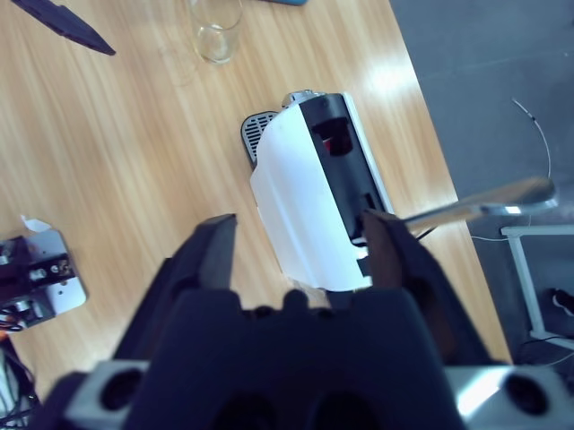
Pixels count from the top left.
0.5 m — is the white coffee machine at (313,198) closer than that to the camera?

Yes

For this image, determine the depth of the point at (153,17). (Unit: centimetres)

About 41.2 cm

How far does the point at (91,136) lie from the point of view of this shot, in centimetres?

About 38.0 cm

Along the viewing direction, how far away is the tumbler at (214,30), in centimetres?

About 43.8 cm

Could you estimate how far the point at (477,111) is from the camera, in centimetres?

About 164.8 cm

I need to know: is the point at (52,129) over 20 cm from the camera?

Yes

